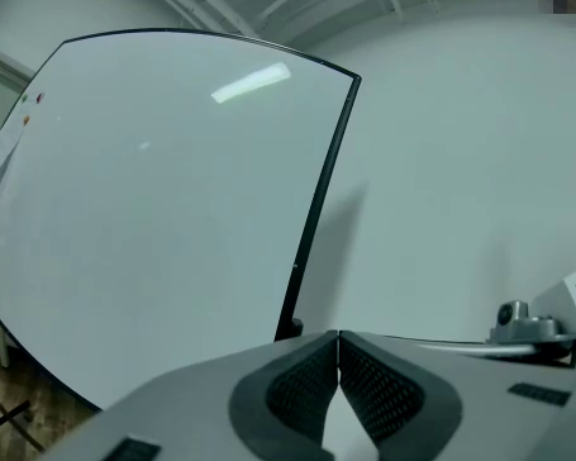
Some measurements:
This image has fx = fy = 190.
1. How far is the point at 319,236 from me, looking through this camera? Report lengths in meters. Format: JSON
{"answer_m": 0.668}
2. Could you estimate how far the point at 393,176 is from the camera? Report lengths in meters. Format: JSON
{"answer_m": 0.542}
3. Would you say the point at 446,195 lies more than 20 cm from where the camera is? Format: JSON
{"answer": true}
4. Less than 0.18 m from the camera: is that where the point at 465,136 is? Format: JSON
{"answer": false}
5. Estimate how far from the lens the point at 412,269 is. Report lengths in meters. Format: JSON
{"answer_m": 0.426}
